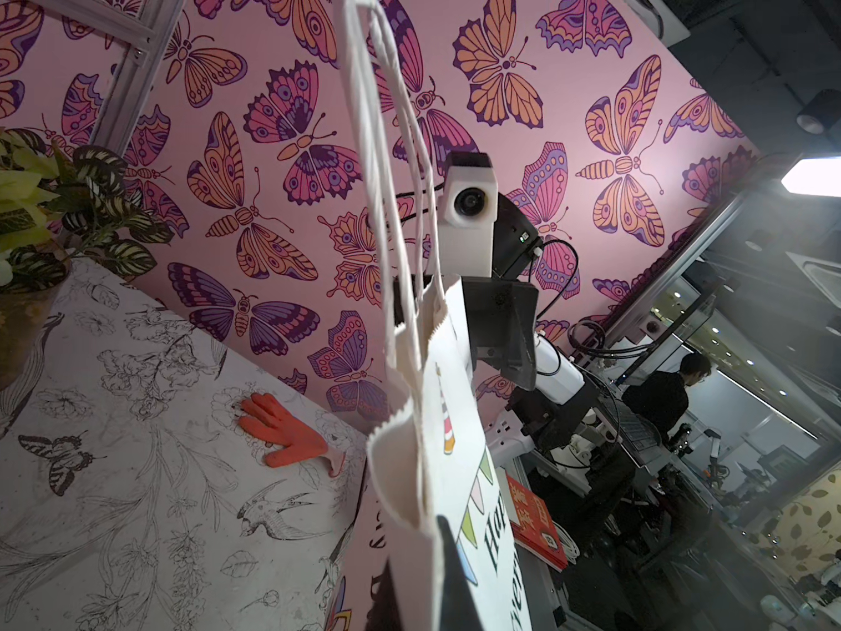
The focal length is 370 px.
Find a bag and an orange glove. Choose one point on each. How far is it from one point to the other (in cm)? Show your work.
Bag: at (429, 570), depth ~ 6.2 cm
Orange glove: at (270, 422), depth ~ 68.7 cm
Gap in the image plane ~ 31.2 cm
Depth gap = 68.7 - 6.2 = 62.5 cm
Straight-line distance = sqrt(gap in the image plane**2 + depth gap**2) = sqrt(31.2**2 + 62.5**2) = 69.9 cm
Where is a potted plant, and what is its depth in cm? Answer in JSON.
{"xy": [15, 210], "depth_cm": 38.5}
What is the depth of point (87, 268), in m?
0.695
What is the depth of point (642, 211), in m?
0.726
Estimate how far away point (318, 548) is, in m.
0.580
